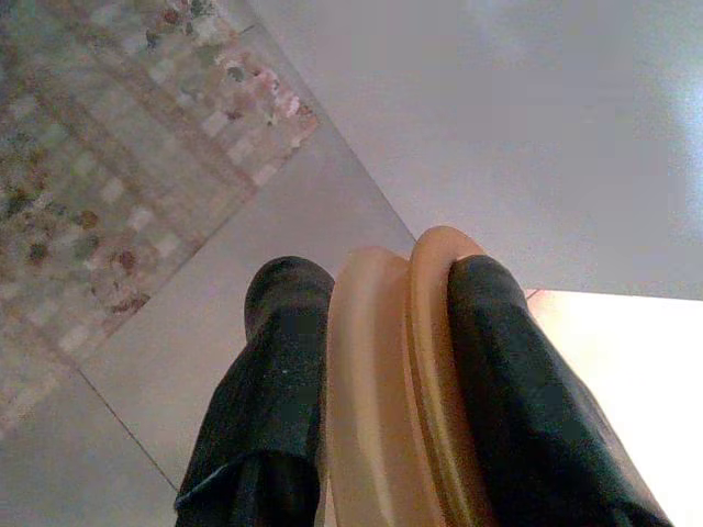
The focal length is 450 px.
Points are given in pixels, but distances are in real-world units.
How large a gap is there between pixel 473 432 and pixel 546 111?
257mm

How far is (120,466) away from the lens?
24.89 inches

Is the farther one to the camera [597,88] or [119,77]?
[119,77]

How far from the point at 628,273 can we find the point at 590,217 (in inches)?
1.90

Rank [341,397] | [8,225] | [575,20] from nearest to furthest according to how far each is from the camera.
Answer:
[341,397], [575,20], [8,225]

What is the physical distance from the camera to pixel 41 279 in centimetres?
60.2

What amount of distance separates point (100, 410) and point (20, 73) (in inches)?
18.29

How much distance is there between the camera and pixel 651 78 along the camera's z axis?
0.20m

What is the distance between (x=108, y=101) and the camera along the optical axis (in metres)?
0.61

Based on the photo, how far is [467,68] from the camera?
12.12 inches

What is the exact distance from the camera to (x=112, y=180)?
2.007ft

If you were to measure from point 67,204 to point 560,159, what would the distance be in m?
0.61

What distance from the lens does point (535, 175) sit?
32.3 centimetres

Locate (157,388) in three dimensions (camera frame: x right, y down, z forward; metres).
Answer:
(-0.283, 0.179, 0.636)

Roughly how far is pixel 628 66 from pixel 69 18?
679mm

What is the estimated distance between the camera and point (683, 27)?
178 millimetres

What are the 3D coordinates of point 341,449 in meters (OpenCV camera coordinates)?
(-0.002, 0.026, 0.062)

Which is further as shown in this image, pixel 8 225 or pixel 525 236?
pixel 8 225

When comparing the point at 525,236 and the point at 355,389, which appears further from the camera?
the point at 525,236

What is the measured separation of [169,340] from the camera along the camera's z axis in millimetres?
635

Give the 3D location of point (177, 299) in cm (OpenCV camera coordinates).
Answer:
(-25.3, 5.2, 63.4)

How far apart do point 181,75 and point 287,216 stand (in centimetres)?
24.2

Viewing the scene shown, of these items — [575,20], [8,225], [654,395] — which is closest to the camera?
[575,20]
